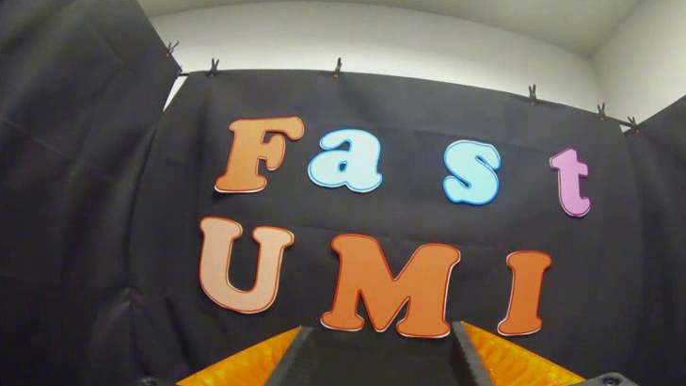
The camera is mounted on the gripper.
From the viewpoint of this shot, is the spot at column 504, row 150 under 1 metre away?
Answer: Yep
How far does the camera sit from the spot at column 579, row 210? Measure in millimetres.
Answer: About 706 millimetres
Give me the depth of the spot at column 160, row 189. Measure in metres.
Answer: About 0.876 metres
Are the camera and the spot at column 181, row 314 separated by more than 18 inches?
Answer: Yep
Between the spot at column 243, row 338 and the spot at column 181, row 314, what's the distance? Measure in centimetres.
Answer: About 22.6 centimetres
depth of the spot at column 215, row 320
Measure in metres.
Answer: About 0.779 metres
